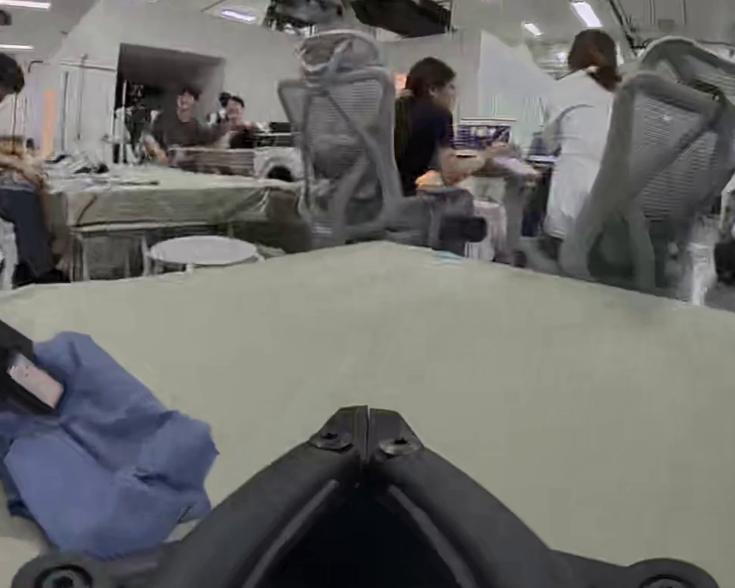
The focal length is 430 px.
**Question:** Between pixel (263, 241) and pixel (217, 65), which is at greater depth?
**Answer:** pixel (217, 65)

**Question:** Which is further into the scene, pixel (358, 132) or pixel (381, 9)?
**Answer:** pixel (381, 9)

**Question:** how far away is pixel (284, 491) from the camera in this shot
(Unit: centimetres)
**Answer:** ~8 cm

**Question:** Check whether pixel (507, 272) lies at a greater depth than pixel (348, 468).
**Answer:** yes

